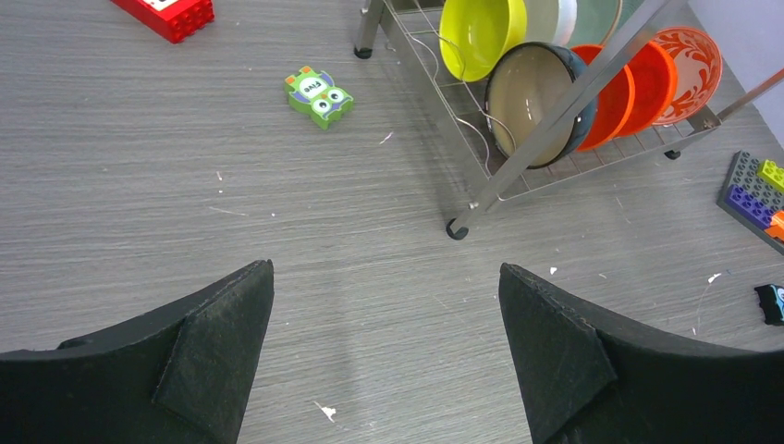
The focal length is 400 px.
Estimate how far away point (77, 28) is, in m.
0.42
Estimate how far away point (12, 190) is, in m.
0.34
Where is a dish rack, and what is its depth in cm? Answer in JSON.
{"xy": [502, 180], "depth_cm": 33.8}
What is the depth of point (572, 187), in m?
0.50
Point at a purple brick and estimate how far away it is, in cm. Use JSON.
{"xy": [739, 199], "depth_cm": 53.9}
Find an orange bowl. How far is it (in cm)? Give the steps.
Pixel: (687, 43)
Edges: (688, 28), (688, 117)
Span in pixels = 117 − 28 = 89 px
Real span ≈ 10.1 cm
Distance from the camera = focal length × real span / span in pixels = 400 × 10.1 / 89 = 45.4 cm
